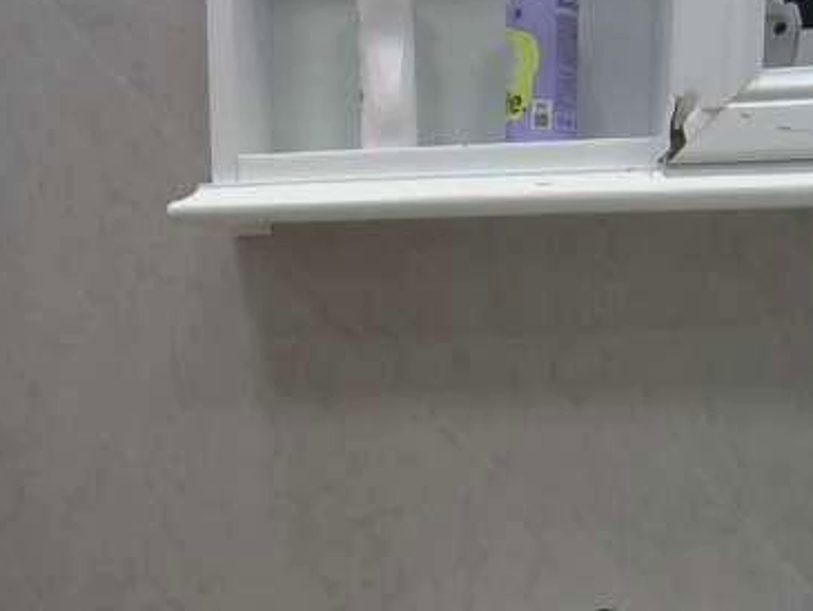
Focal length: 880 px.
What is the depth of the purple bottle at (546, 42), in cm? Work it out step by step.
Physical size ≈ 4.0 cm
Edge pixels: (511, 42), (578, 42)
Apparent size = 578 − 511 = 67 px
Depth = focal length × physical size ÷ apparent size = 880 × 4.0 ÷ 67 = 52.5 cm
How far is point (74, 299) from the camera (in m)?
0.672
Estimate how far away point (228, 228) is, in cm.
62.8
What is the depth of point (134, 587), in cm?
69.9
